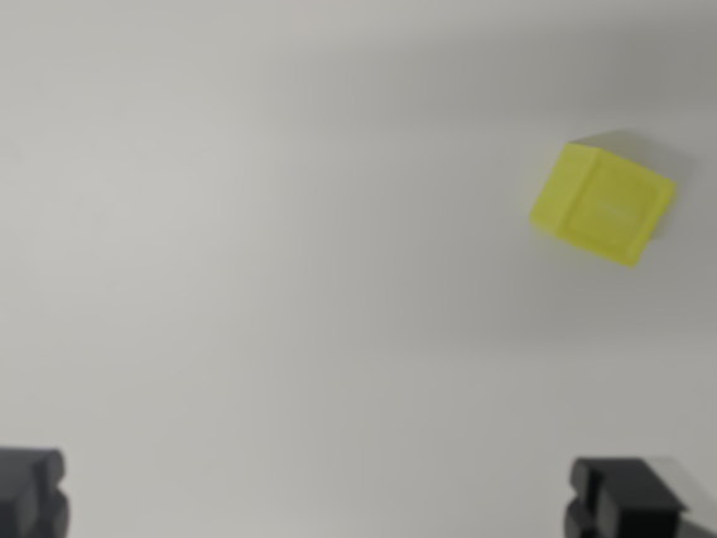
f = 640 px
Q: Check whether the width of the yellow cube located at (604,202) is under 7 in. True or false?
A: true
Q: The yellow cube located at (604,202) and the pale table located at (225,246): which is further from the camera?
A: the pale table
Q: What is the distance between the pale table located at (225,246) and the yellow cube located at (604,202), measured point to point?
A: 24.0 cm
